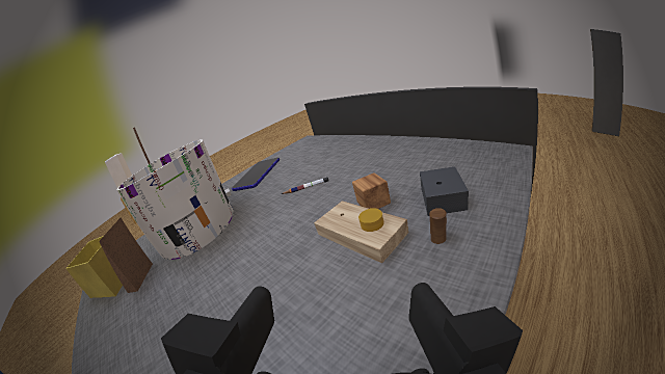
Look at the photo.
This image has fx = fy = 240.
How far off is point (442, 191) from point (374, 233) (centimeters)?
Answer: Around 10 cm
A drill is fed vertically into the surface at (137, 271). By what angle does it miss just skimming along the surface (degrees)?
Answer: Around 0 deg
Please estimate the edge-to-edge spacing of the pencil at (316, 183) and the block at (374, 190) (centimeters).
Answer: Around 11 cm
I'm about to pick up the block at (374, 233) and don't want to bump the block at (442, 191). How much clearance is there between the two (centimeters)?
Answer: Around 4 cm
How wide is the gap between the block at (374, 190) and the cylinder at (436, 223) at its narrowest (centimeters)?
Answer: Around 9 cm
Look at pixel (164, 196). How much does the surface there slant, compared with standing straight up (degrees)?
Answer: Around 1 deg
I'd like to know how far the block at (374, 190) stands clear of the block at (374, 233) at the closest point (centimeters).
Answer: Around 1 cm
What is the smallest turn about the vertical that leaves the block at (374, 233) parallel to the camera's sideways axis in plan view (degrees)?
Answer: Around 45 deg
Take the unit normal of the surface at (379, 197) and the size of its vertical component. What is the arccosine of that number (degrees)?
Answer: Around 90 deg
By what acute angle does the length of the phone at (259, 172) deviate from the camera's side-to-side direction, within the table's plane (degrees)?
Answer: Around 79 deg
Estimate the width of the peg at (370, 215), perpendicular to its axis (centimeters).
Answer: Around 3 cm
